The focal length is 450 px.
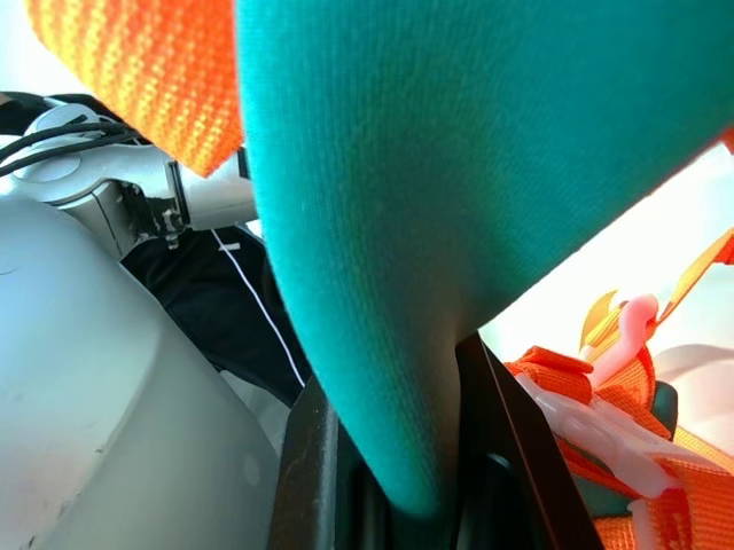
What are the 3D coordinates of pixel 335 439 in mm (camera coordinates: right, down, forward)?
(-3, 22, 61)

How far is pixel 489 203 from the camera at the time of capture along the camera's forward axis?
60 mm

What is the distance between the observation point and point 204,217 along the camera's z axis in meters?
0.316

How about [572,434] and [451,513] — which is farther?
[572,434]

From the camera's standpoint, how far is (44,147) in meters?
0.276

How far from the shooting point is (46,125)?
29.0 centimetres

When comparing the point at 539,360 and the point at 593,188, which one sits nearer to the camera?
the point at 593,188

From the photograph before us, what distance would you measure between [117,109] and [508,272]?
0.203ft

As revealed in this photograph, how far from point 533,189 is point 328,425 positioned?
4.3 centimetres

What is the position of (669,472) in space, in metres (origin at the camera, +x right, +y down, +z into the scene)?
(0.070, 0.045, 0.101)

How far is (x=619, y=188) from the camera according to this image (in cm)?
6.2

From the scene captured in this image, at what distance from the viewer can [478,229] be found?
6.2 cm

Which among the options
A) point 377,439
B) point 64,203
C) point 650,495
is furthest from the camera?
point 64,203

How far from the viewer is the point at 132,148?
0.296 meters

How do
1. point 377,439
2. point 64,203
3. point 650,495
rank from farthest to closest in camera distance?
point 64,203
point 650,495
point 377,439

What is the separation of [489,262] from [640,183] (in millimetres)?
23

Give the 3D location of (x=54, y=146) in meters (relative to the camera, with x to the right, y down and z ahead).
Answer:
(-0.190, -0.080, 0.277)

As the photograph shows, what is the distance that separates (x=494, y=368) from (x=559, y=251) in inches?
0.82

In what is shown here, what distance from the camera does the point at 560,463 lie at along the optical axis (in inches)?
2.40

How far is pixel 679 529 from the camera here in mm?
96

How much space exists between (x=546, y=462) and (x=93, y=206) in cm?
28.8

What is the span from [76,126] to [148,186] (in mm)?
59
